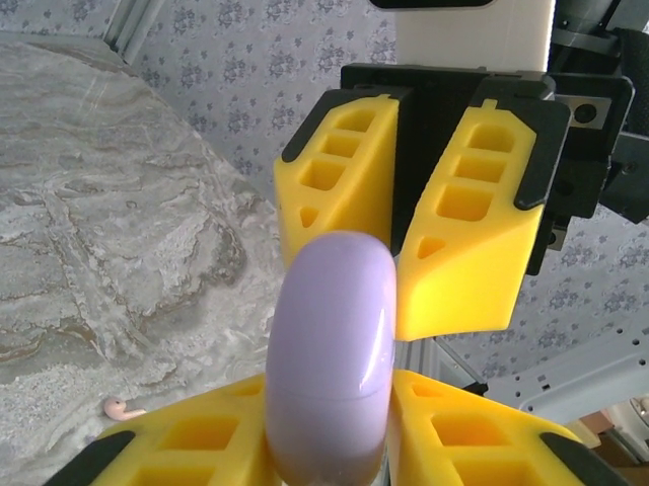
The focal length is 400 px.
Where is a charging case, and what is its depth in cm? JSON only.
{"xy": [330, 354], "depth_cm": 6.4}
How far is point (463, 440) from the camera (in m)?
0.070
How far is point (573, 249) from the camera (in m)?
0.666
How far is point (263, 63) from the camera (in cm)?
67.3
